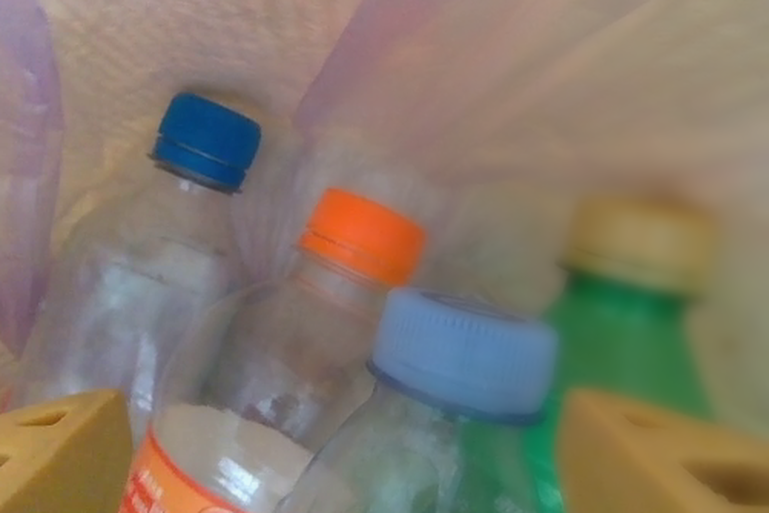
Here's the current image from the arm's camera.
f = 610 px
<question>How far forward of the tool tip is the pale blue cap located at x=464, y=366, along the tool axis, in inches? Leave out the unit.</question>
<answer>0.3</answer>
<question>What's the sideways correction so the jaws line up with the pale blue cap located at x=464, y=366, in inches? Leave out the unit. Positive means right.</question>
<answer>0.8</answer>
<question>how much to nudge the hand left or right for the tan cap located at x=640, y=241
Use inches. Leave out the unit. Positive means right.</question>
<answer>2.5</answer>
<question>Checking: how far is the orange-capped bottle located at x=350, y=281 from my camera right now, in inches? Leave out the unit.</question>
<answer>5.9</answer>
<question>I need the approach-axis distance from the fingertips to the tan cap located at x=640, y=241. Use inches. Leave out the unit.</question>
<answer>1.7</answer>
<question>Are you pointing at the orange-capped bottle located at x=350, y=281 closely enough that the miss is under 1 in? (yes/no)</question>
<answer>yes</answer>
